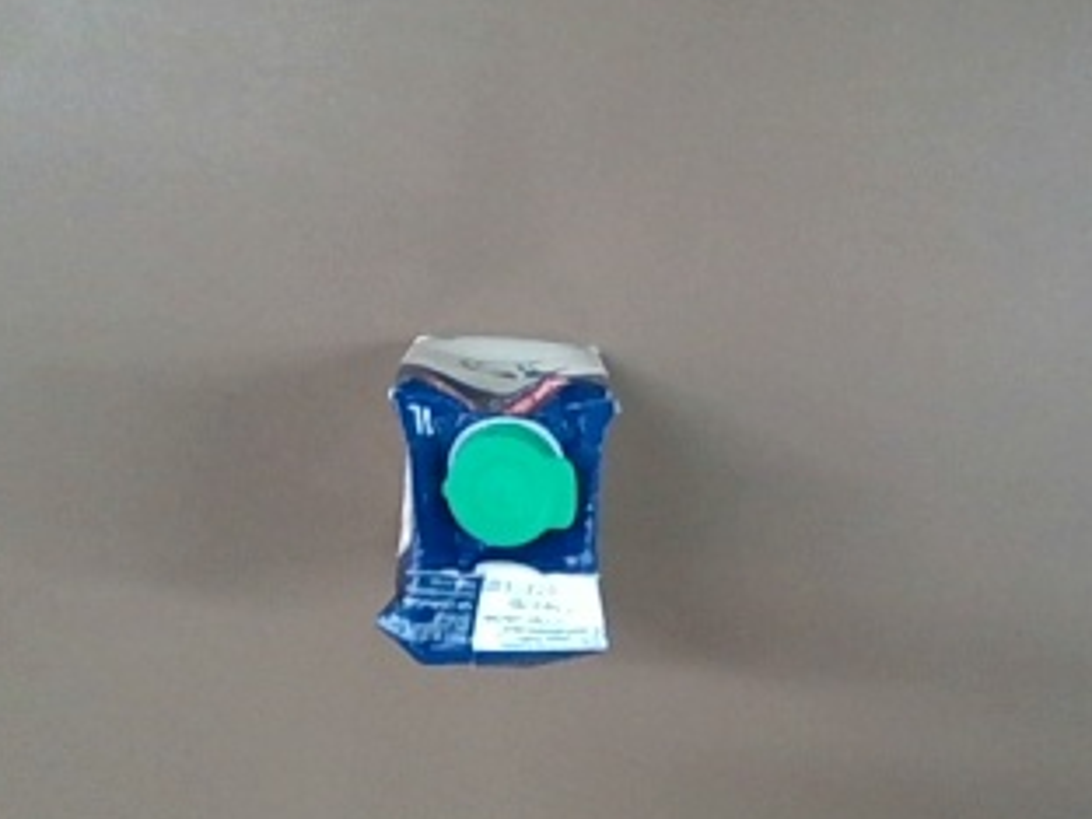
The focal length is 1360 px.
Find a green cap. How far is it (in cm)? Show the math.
Location: (509, 484)
Edge pixels: (481, 421), (534, 540)
Apparent size = sqrt((534 - 481)^2 + (540 - 421)^2) = 130 px
Physical size: about 3.4 cm
Distance from the camera = focal length * physical size / apparent size = 1360 * 3.4 / 130 = 35.6 cm
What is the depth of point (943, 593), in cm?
56.4
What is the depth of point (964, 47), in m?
0.539
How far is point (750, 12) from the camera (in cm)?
53.6
